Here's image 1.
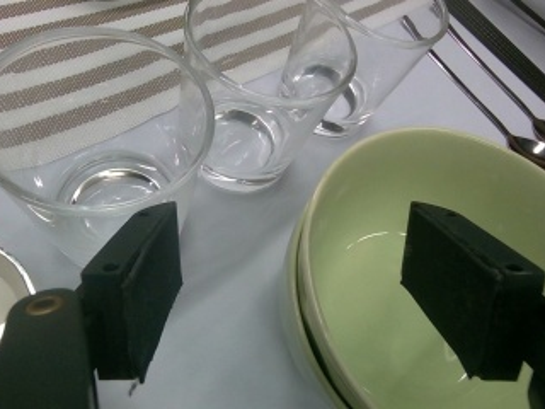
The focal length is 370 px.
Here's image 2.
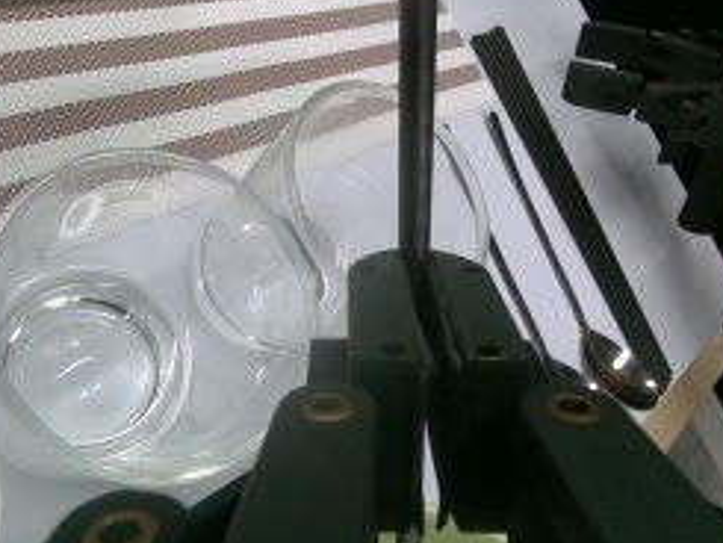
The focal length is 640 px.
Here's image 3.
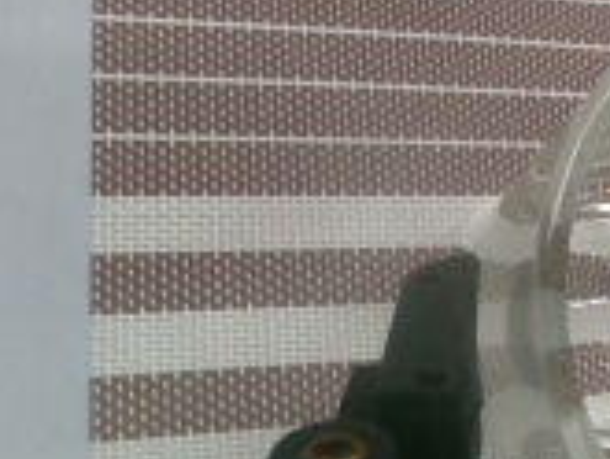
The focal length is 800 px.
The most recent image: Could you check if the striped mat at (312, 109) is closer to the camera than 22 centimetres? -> yes
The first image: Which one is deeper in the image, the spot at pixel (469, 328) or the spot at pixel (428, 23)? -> Farther: the spot at pixel (428, 23)
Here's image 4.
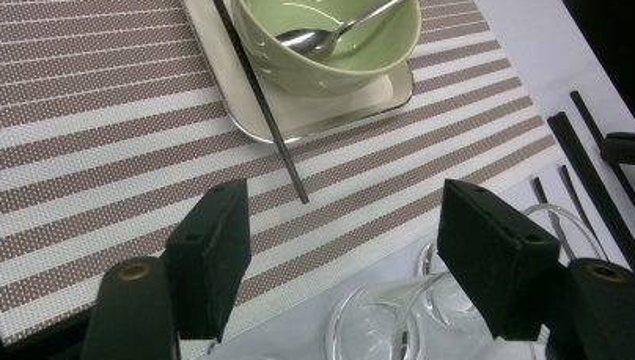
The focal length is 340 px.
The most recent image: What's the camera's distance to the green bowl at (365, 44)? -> Roughly 25.4 centimetres.
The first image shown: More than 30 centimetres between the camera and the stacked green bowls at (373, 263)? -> no
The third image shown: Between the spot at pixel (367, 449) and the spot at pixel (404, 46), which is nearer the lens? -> That's the spot at pixel (367, 449).
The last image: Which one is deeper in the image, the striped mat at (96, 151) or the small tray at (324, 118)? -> My answer is the small tray.
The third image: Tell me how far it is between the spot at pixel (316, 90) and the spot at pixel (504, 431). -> It comes to 8.0 centimetres.
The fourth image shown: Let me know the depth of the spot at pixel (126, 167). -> 19.0 centimetres.
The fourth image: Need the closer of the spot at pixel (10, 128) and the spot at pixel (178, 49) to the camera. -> It's the spot at pixel (10, 128).
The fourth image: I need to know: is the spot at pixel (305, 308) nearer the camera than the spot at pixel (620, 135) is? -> yes
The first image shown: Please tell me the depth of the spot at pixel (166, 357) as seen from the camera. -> That's 16.5 centimetres.
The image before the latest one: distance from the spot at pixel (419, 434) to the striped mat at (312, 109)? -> Looks like 10.6 centimetres.
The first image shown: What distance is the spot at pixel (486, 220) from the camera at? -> Roughly 17.3 centimetres.
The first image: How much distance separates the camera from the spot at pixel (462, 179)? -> Roughly 16.8 centimetres.
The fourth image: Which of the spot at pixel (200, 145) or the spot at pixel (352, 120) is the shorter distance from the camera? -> The nearer one is the spot at pixel (200, 145).
